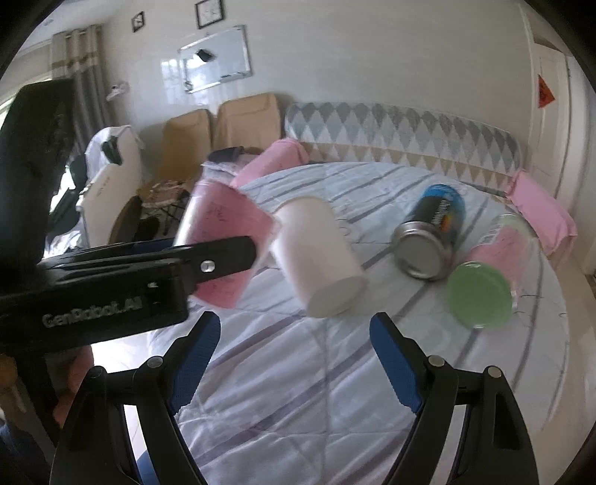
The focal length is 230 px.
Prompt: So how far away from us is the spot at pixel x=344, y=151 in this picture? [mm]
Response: I'd say 1206 mm.

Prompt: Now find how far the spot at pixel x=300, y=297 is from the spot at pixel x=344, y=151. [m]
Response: Approximately 1.249 m.

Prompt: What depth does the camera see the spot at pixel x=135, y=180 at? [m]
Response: 1.416 m from the camera.

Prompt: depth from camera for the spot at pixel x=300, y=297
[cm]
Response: 16.6 cm from the camera.

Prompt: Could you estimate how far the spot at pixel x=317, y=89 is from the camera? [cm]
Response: About 117.9 cm from the camera.

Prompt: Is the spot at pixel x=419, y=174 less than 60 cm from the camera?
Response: Yep

